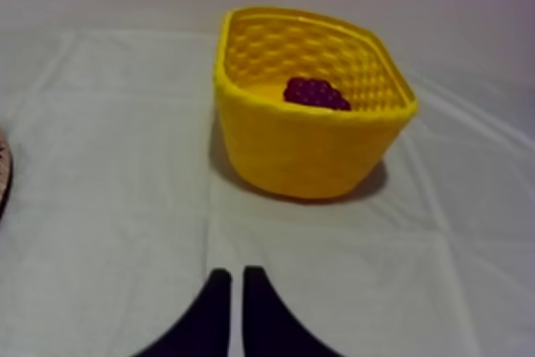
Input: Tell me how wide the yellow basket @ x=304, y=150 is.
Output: 15.6 cm
